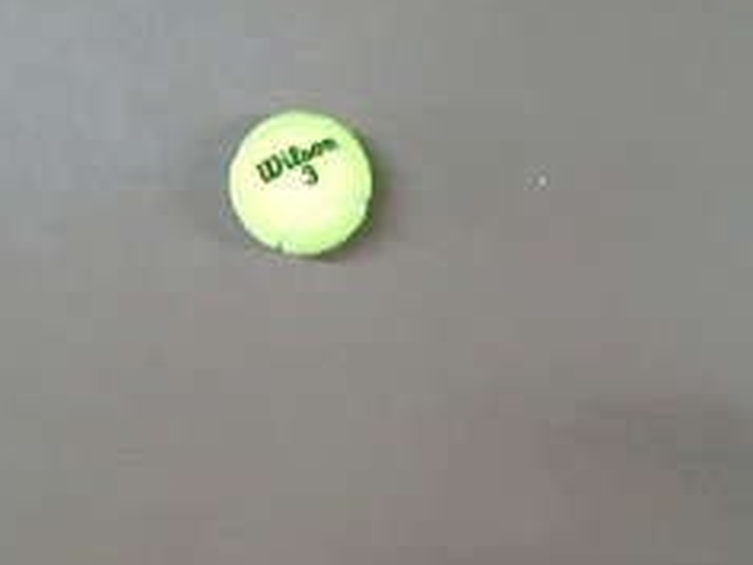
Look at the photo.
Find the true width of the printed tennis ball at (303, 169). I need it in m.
0.067 m.
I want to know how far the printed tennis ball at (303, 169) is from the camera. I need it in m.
0.583 m.
